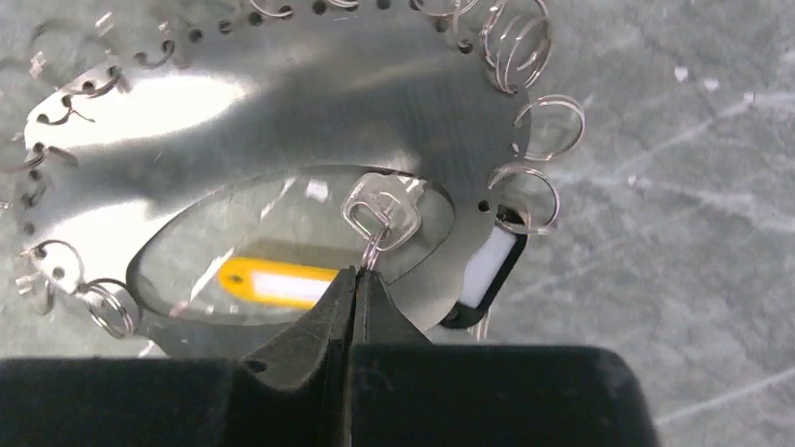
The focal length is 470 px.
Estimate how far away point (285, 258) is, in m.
0.164
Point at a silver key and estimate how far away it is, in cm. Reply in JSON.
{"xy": [385, 211], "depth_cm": 15.9}
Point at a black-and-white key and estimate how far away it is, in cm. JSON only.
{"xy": [485, 272], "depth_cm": 16.3}
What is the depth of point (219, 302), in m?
0.169
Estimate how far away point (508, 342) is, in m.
0.177
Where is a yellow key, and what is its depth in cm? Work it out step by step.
Position in the image: (274, 284)
Endpoints: (272, 306), (278, 261)
Apparent size = √((278 - 272)² + (306 - 261)²) = 45 px
Actual size ≈ 1.7 cm
Distance from the camera = focal length · actual size / apparent size = 470 · 1.7 / 45 = 17.8 cm
